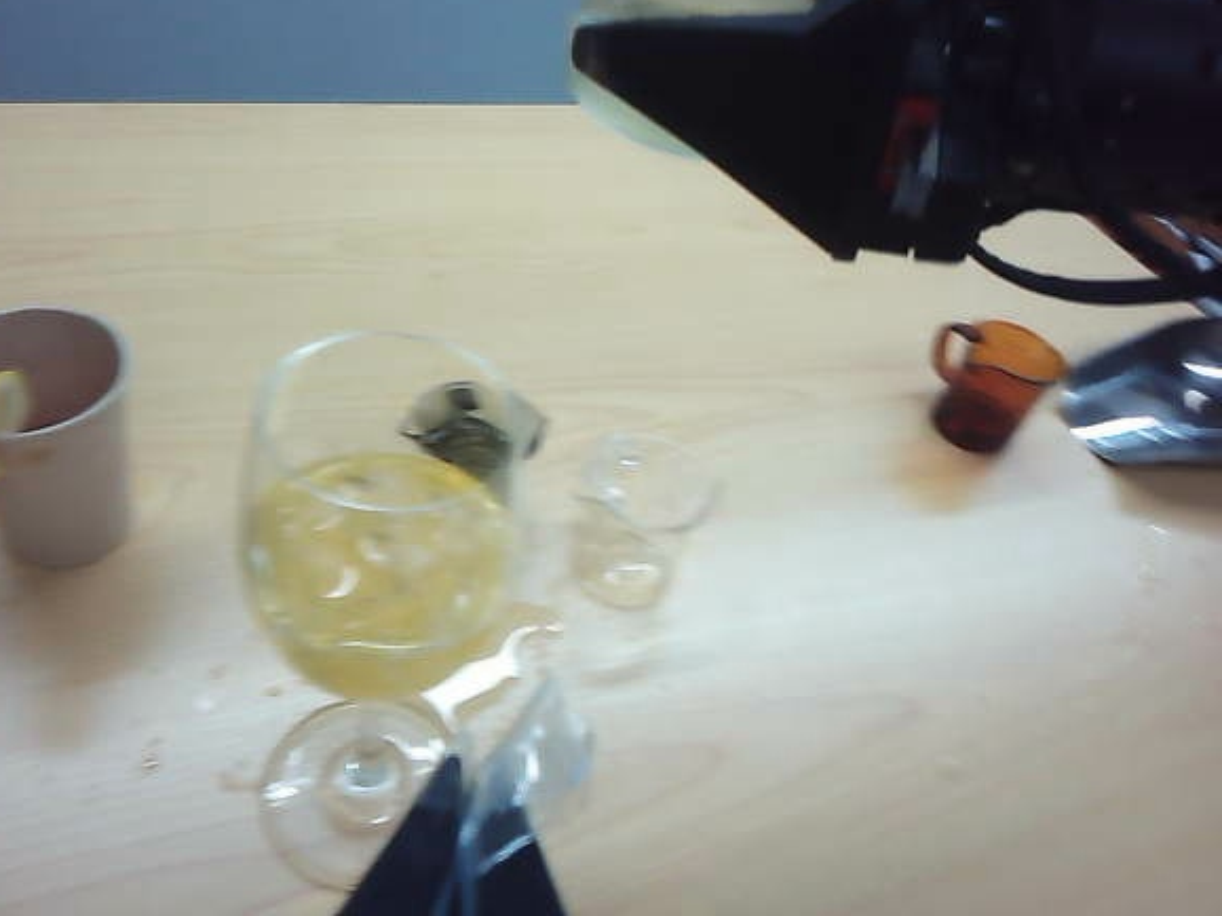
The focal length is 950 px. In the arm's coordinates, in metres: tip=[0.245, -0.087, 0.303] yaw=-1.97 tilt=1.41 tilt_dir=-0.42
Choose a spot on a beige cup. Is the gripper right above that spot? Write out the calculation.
Beige cup: pixel (55, 503)
Spot straight below the gripper: below the image
Offset right in the image: about -0.171 m
Offset up in the image: about 0.224 m
Image right, in the arm's axes = (cos(yaw), sin(yaw)) = (cos(-1.97), sin(-1.97)) = (-0.389, -0.921)
Image up, in the arm's axes = (-sin(yaw), cos(yaw)) = (0.921, -0.389)
Move = offset right * image right + offset up * image up = -0.171 * (-0.389, -0.921) + 0.224 * (0.921, -0.389) = (0.273, 0.070) m
Goal = tip + move = (0.245, -0.087) + (0.273, 0.070) = (0.518, -0.017) m
Length of the move = sqrt(0.273^2 + 0.070^2) = 0.282 m
Lined up (within 0.02 m)? 0.282 >= 0.02, so no
